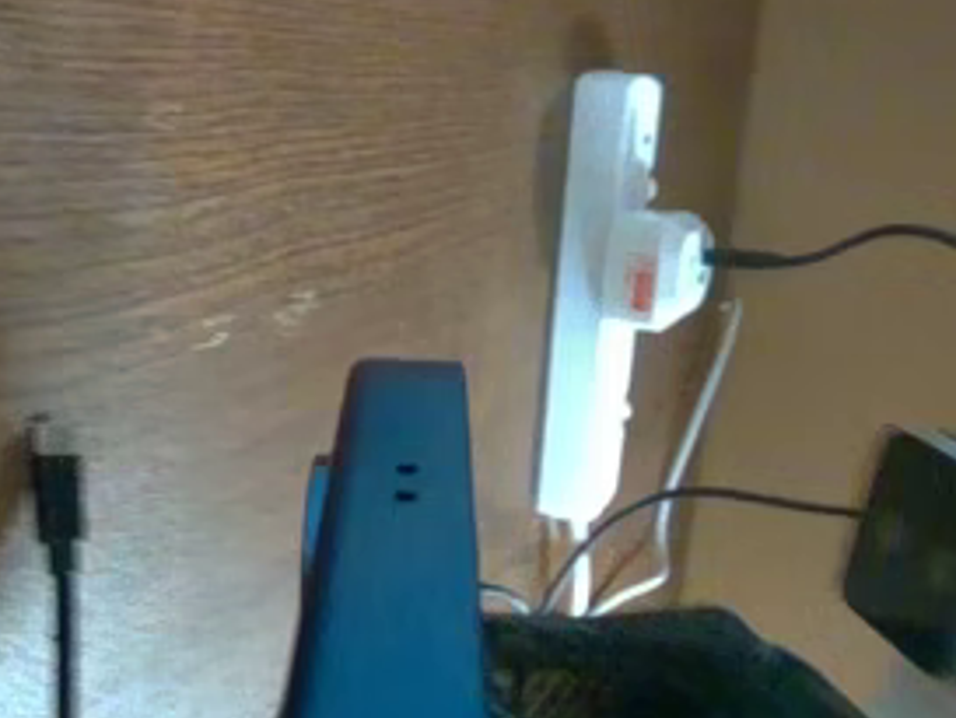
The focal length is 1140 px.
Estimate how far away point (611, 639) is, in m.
0.251
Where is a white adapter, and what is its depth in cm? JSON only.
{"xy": [628, 257], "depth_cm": 48.7}
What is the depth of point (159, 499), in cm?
28.3
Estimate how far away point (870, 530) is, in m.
0.249
